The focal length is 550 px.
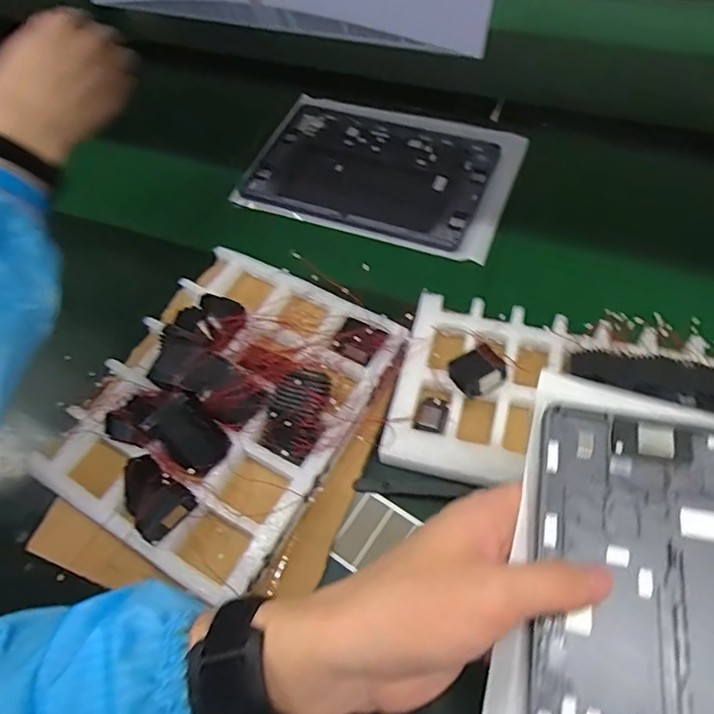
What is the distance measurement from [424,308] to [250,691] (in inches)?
12.68

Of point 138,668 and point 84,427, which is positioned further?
point 84,427

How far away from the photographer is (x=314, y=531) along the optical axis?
1.324 ft

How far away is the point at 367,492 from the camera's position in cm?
41.6

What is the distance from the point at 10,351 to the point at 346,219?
13.56 inches

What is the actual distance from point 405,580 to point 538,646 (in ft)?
0.22

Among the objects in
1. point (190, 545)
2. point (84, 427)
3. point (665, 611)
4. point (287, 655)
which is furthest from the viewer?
point (84, 427)

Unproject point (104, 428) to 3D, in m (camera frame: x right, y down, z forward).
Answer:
(-0.198, 0.056, 0.431)

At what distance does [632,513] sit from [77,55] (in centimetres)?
48.9

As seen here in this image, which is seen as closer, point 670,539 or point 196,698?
point 196,698

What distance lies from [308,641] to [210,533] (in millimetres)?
196

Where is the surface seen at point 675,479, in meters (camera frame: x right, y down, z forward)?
(0.154, 0.059, 0.266)

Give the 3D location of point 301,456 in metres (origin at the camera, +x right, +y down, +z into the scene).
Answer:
(-0.041, 0.074, 0.407)

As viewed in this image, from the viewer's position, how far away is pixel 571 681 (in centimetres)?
23.1

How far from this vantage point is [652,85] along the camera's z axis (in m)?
0.68

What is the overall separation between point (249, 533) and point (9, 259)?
231 millimetres

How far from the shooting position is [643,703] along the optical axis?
8.86 inches

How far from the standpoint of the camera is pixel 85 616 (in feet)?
0.83

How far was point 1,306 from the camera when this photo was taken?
33.3 cm

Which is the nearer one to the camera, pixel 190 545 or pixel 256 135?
pixel 190 545

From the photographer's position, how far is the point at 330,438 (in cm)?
41.4

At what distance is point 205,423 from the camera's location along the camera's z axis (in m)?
0.41

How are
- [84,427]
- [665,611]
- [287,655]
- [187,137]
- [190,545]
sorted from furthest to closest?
[187,137], [84,427], [190,545], [665,611], [287,655]
